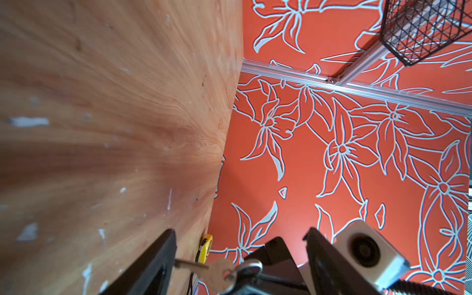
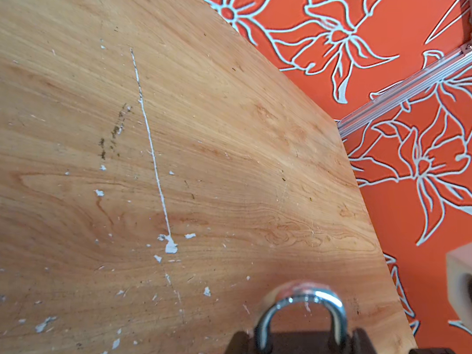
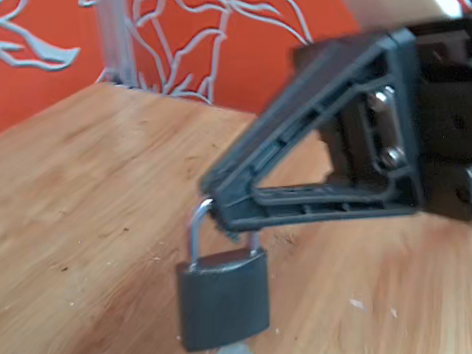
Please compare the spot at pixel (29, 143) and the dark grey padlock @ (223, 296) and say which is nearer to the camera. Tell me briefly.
the dark grey padlock @ (223, 296)
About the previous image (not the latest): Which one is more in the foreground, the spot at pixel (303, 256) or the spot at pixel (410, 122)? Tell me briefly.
Looks like the spot at pixel (303, 256).
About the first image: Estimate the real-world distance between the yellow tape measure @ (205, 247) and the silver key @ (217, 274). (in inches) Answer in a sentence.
That's roughly 16.3 inches.
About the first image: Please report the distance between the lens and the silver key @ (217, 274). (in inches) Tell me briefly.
Maybe 3.8 inches.
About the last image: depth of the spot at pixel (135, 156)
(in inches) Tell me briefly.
Estimated at 25.3 inches.
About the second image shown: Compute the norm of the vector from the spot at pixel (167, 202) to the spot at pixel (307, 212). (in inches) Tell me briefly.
About 9.3 inches apart.
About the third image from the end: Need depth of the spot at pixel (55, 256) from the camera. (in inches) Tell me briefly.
Maybe 3.2 inches.
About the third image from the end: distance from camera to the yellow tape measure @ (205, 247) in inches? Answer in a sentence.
It's 17.8 inches away.
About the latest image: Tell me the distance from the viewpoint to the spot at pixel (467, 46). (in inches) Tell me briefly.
Somewhere near 6.1 inches.
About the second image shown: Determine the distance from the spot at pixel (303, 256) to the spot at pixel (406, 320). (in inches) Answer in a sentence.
I get 14.1 inches.
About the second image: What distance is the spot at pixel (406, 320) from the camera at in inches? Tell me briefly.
Somewhere near 21.1 inches.
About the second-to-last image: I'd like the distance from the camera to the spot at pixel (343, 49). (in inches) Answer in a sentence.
It's roughly 23.7 inches from the lens.
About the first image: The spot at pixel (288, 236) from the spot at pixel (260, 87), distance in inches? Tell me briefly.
About 22.0 inches apart.
